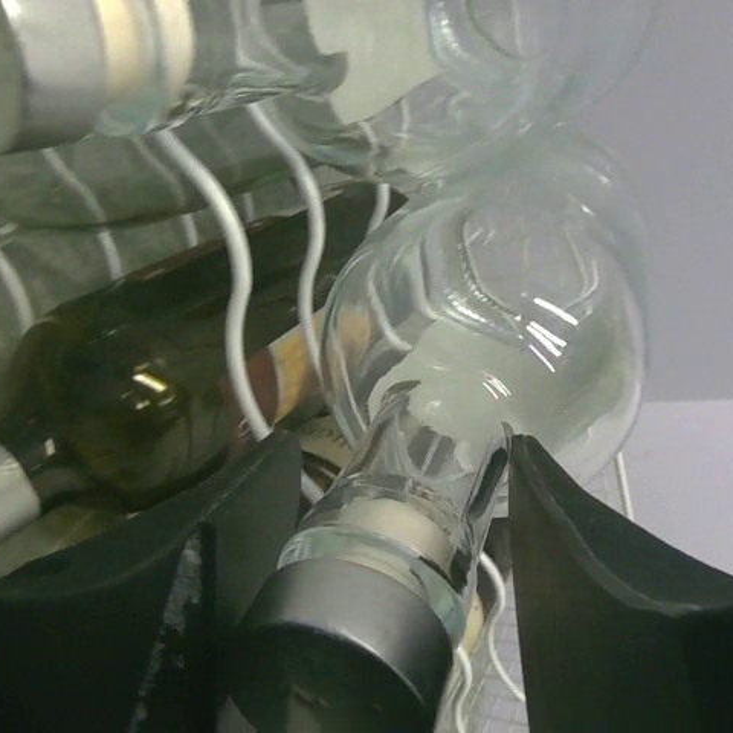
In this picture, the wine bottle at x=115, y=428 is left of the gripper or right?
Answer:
Left
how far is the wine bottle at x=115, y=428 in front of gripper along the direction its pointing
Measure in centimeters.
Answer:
2.9 cm
